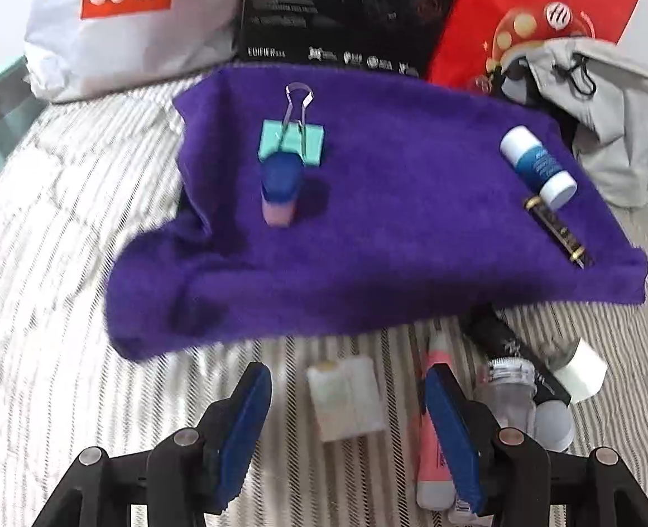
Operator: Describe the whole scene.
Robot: A purple cloth lies on a striped fabric surface, with a teal binder clip, a small blue-topped item, a blue-and-white bottle and a slim dark tube on it. Between and around the gripper's two fingers in front are a pale packet, a pink tube and several small containers. Bags and a black box sit along the back.
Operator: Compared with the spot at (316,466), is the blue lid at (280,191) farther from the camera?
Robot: yes
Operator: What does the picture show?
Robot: A gripper with blue-padded fingers faces a purple cloth and assorted small items on a striped fabric surface.
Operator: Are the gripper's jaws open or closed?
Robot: Open
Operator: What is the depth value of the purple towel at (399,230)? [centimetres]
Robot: 21 cm
